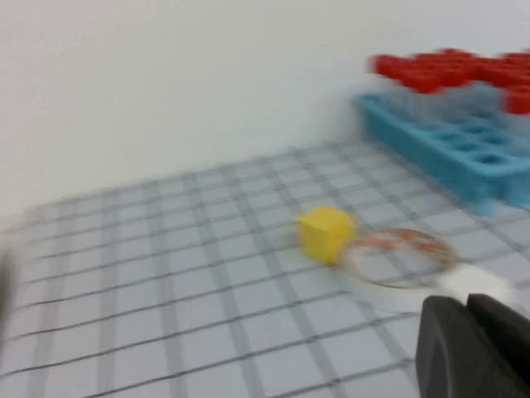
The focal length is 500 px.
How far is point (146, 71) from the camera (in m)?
0.582
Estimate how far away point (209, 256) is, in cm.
46.1
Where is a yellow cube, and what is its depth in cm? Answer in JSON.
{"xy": [326, 227], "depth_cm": 41.3}
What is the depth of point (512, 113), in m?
0.430
